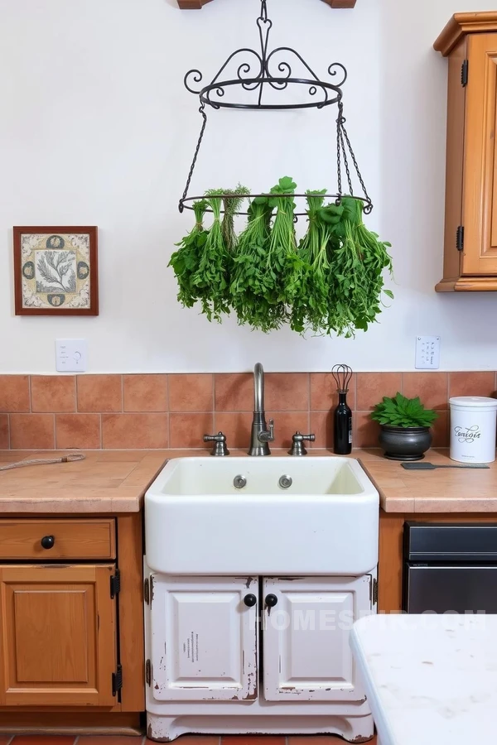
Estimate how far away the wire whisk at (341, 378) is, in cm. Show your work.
Edge pixels: (341, 363), (341, 393)
Actual size ≈ 10.8 cm
Size in pixels = 393 - 363 = 30 px
Focal length ≈ 650 px
Distance = focal length * actual size / size in pixels = 650 * 10.8 / 30 = 234.0 cm
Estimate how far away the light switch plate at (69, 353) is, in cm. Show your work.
Edge pixels: (71, 338), (71, 372)
Actual size ≈ 12.6 cm
Size in pixels = 372 - 338 = 34 px
Distance = focal length * actual size / size in pixels = 650 * 12.6 / 34 = 240.9 cm
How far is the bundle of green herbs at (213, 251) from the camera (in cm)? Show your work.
Edge pixels: (211, 194), (211, 321)
Actual size ≈ 36.1 cm
Size in pixels = 321 - 194 = 127 px
Distance = focal length * actual size / size in pixels = 650 * 36.1 / 127 = 184.8 cm
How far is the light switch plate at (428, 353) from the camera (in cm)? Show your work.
Edge pixels: (427, 335), (427, 370)
Actual size ≈ 12.6 cm
Size in pixels = 370 - 335 = 35 px
Distance = focal length * actual size / size in pixels = 650 * 12.6 / 35 = 234.0 cm
